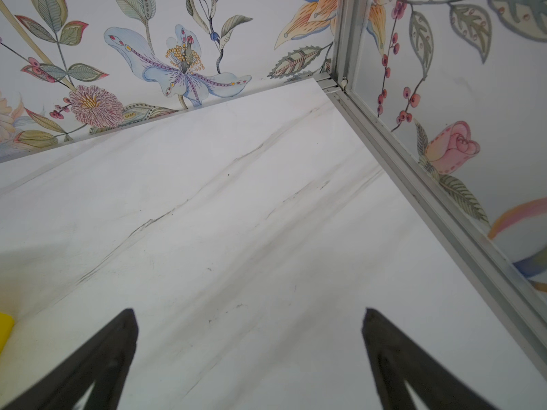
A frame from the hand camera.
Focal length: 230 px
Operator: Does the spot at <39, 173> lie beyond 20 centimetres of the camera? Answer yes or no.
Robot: Yes.
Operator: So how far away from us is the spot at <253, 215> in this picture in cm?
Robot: 26.7 centimetres.
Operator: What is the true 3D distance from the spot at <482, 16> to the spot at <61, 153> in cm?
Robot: 60.7 centimetres.
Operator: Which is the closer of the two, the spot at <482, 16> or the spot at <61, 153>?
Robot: The spot at <482, 16>.
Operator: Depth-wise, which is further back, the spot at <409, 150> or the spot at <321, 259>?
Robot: The spot at <409, 150>.
